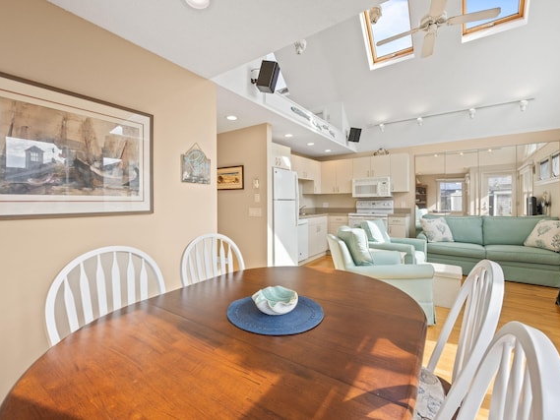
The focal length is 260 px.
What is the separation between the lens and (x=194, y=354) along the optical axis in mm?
738

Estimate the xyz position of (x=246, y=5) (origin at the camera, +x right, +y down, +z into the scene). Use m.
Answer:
(-0.20, -1.20, 1.52)

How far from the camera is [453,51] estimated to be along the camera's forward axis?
3.71m

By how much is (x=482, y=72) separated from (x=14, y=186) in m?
5.34

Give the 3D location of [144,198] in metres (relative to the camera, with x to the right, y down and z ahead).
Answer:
(-1.04, -0.09, 1.93)

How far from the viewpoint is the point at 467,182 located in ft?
15.5

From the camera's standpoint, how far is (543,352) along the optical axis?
0.41m

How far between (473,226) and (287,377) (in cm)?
493

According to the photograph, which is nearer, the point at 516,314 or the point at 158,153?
the point at 158,153

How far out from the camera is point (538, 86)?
151 inches

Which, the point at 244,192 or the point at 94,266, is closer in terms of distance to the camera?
the point at 94,266

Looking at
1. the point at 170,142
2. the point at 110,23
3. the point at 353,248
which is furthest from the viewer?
the point at 353,248

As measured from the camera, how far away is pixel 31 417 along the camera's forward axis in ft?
1.63

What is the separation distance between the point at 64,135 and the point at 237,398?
176 centimetres

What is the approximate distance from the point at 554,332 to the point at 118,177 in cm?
385

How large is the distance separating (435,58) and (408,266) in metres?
3.21

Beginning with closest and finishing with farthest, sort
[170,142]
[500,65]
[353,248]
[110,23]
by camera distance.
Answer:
[110,23]
[170,142]
[353,248]
[500,65]

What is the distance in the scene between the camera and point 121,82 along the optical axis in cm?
179

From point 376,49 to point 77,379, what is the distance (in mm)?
4924

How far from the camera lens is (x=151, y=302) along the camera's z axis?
3.62 ft

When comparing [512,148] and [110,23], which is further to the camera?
[512,148]

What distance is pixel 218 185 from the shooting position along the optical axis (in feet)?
13.2

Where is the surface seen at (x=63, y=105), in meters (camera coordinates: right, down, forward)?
(-1.31, -0.63, 1.50)
